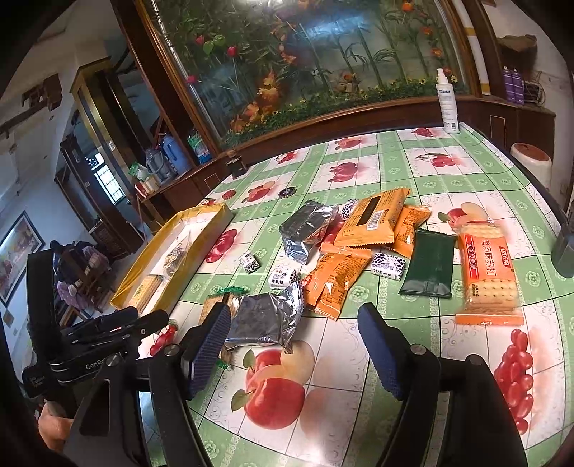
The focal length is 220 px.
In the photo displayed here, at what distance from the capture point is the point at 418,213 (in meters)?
0.24

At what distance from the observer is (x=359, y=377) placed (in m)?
0.15

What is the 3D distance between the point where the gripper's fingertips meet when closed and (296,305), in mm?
72

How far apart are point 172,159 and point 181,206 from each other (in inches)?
16.22

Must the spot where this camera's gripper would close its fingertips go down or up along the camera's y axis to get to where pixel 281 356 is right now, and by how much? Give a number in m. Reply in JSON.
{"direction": "down", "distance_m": 0.067}

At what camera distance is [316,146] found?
608mm

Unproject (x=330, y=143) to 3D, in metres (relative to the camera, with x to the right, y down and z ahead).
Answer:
(0.107, -0.300, 0.583)

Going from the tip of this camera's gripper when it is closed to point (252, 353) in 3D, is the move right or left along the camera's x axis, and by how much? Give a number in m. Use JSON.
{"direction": "left", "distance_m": 0.043}

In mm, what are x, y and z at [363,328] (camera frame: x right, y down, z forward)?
(36, 41, 103)

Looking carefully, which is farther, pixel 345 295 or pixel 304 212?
pixel 304 212

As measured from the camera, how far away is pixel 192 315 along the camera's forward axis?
28.0cm

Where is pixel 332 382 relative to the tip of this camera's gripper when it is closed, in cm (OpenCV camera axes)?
(3.1, 7.4, 2.6)

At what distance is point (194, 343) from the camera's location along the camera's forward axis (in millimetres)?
79

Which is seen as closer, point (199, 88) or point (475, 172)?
point (475, 172)

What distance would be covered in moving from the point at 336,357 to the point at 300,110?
137.3 cm

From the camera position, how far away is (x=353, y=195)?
346mm

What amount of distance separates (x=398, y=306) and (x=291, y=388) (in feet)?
0.40

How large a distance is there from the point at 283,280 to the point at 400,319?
0.13m

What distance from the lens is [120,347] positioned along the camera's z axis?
116mm

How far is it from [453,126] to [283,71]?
3.464ft

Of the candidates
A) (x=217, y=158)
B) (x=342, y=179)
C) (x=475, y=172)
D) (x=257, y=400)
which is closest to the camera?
(x=257, y=400)

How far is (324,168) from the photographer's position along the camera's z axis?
1.555ft

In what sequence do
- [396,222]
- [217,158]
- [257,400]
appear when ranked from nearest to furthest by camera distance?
[257,400] < [396,222] < [217,158]

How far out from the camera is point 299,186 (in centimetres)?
45.2

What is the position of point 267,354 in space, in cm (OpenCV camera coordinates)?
(-2.6, 10.5, 19.8)

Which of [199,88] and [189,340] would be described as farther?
[199,88]

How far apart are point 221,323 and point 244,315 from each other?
11.8 centimetres
